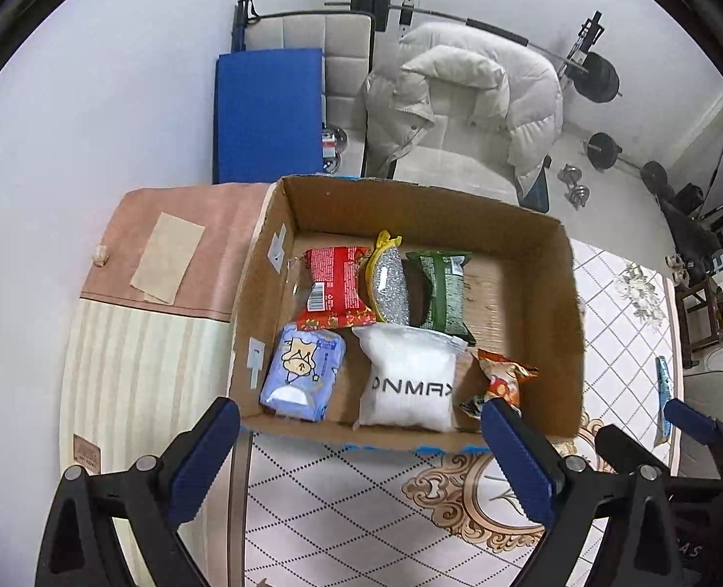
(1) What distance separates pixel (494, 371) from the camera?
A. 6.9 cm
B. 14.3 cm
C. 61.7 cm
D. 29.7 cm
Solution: D
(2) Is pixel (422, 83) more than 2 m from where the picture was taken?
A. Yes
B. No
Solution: B
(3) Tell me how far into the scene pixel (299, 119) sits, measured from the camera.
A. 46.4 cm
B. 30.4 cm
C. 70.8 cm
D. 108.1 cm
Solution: C
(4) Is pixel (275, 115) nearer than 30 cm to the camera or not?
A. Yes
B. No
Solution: B
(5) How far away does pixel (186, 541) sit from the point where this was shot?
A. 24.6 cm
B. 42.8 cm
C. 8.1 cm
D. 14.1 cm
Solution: A
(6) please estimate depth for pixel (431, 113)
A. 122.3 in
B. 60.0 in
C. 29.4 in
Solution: C
